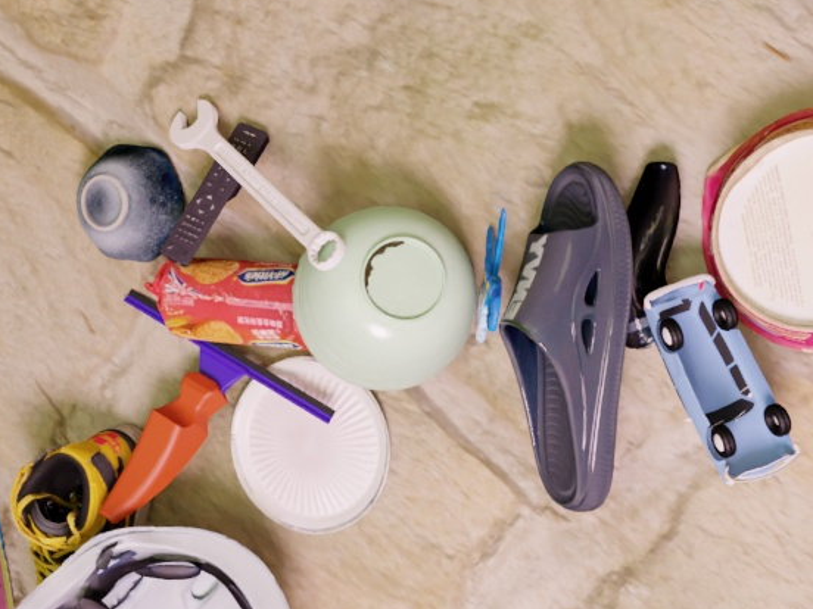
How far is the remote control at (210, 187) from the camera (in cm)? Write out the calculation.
Edges: (257, 127), (172, 262)
Actual span across the view ≈ 13.6 cm
Span in pixels = √((257 - 172)² + (262 - 127)²) = 160 px
Focal length ≈ 1350 px
Depth = focal length · actual span / span in pixels = 1350 · 13.6 / 160 = 114.8 cm
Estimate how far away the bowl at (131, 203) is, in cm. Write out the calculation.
Edges: (129, 144), (129, 260)
Actual span across the view ≈ 10.5 cm
Span in pixels = 260 - 144 = 116 px
Depth = focal length · actual span / span in pixels = 1350 · 10.5 / 116 = 122.2 cm
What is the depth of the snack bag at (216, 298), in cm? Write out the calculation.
Edges: (147, 290), (293, 298)
Actual span across the view ≈ 12.5 cm
Span in pixels = √((293 - 147)² + (298 - 290)²) = 146 px
Depth = focal length · actual span / span in pixels = 1350 · 12.5 / 146 = 115.6 cm
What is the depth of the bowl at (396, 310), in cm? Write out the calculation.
Edges: (292, 298), (478, 298)
Actual span across the view ≈ 14.6 cm
Span in pixels = 478 - 292 = 186 px
Depth = focal length · actual span / span in pixels = 1350 · 14.6 / 186 = 106.0 cm
